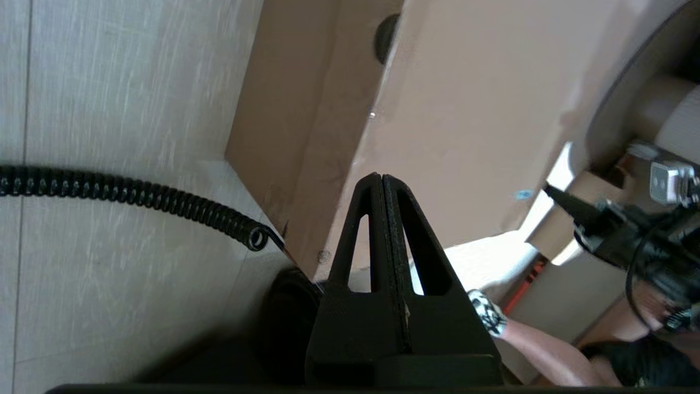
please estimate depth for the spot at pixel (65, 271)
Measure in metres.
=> Approximately 0.335 m.
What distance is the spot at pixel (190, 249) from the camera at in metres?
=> Depth: 0.411 m.
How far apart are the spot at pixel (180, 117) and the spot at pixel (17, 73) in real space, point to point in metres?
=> That's roughly 0.107 m.
